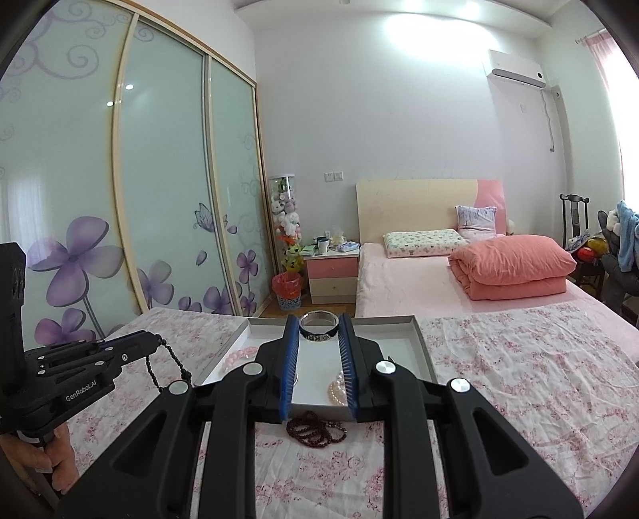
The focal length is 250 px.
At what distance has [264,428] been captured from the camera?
0.818ft

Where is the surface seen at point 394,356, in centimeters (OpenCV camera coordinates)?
(12.1, 15.6, 36.1)

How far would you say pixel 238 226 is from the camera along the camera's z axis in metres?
1.85

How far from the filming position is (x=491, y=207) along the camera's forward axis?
1.87 metres

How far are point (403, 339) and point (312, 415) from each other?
0.726ft

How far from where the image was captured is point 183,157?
4.031 feet

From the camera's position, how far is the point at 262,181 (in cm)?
227.9

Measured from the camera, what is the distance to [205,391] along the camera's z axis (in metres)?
0.07

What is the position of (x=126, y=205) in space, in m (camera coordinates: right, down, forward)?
(-0.876, -0.246, 0.848)

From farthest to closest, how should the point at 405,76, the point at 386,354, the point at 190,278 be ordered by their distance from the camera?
the point at 405,76 → the point at 190,278 → the point at 386,354

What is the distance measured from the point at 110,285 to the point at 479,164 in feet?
9.37

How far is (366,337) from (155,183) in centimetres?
124.0

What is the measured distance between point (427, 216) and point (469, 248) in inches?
37.11

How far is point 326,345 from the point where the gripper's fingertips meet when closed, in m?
0.31

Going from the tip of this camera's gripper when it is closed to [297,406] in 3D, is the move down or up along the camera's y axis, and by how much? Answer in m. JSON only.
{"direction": "down", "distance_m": 0.135}

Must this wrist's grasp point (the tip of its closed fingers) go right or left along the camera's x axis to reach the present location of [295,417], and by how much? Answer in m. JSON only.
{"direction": "left", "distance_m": 0.030}

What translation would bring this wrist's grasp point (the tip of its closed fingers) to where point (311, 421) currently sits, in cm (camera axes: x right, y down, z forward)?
(-1.0, 16.1, 12.3)

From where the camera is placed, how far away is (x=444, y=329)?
1.336 feet

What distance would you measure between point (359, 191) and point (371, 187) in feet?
0.37

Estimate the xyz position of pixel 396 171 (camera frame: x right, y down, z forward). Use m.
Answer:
(0.714, -0.806, 2.089)

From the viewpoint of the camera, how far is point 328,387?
315mm

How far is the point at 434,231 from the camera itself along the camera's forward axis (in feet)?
6.50

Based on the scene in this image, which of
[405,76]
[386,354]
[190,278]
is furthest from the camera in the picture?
[405,76]

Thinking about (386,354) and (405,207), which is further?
(405,207)

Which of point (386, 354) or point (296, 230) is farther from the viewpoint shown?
point (296, 230)

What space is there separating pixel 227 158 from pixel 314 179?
870 mm

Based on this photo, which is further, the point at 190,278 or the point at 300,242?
the point at 300,242
